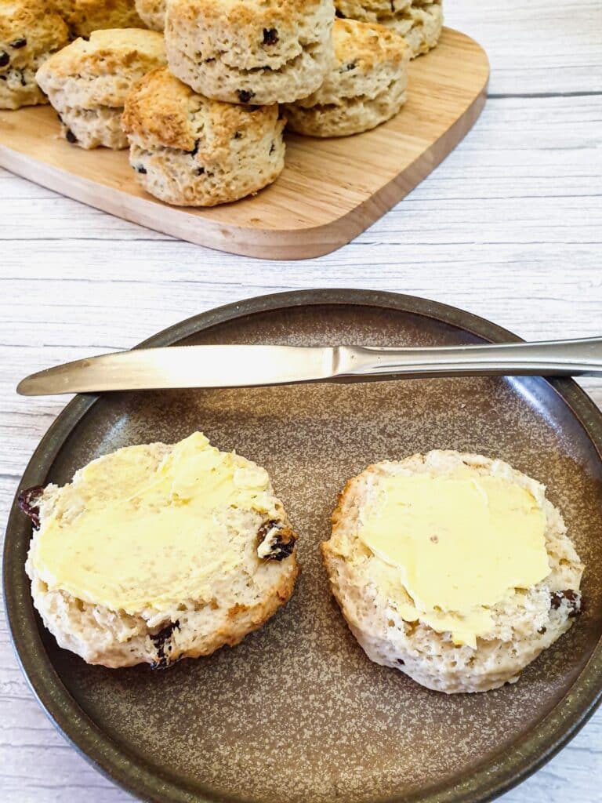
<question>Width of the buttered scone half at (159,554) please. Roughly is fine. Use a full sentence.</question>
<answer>The span of the buttered scone half at (159,554) from edge to edge is 72 mm.</answer>
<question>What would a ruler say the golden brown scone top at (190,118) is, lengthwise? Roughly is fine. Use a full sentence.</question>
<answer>In the real world, the longest dimension of the golden brown scone top at (190,118) is about 56 mm.</answer>
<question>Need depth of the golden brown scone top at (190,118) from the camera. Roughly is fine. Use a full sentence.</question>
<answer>Measured from the camera, the golden brown scone top at (190,118) is 442 mm away.</answer>
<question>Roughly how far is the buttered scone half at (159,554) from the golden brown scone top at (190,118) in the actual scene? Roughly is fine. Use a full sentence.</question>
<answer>The 3D distance between the buttered scone half at (159,554) and the golden brown scone top at (190,118) comes to 192 mm.</answer>
